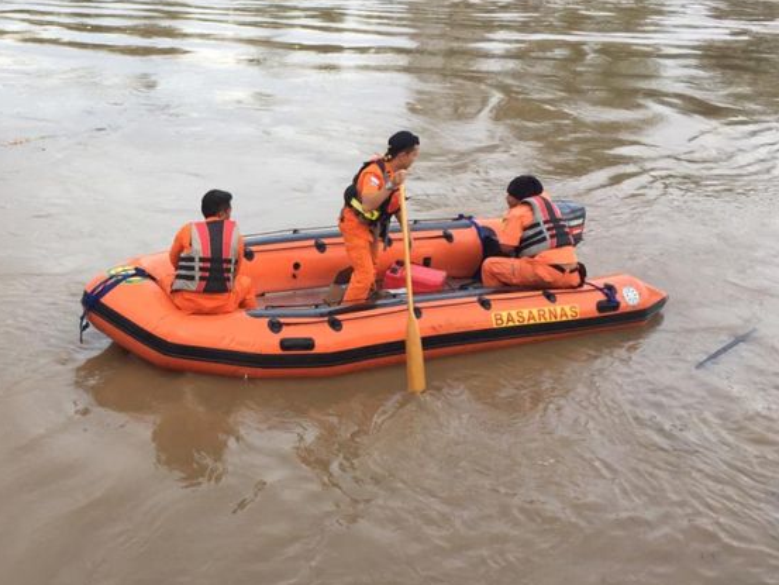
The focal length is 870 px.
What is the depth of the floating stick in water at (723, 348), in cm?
524.2
